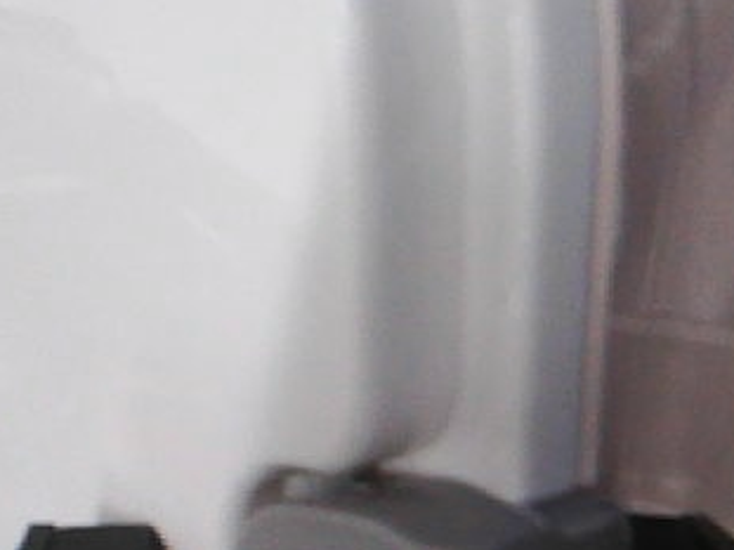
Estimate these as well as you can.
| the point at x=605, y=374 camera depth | 0.094 metres |
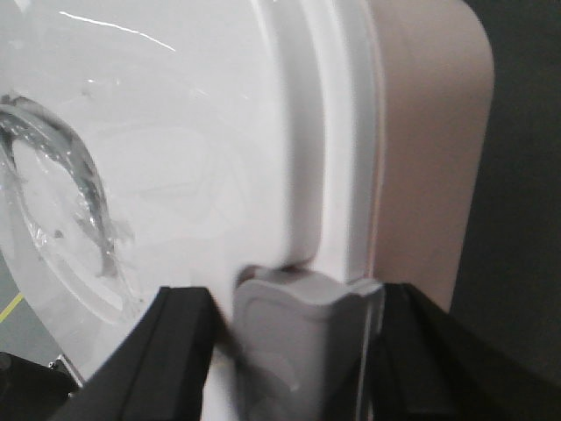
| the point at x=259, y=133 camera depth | 0.083 metres |
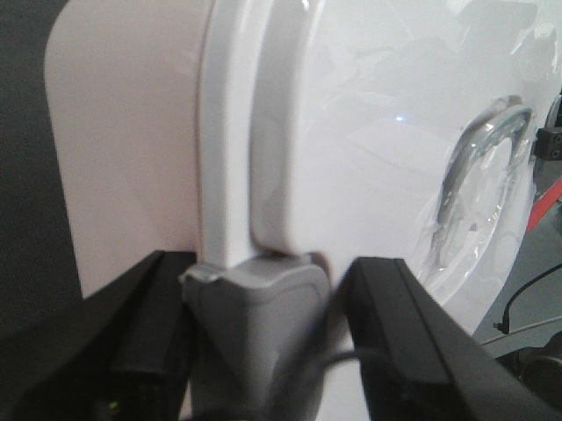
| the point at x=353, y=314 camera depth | 0.105 metres |
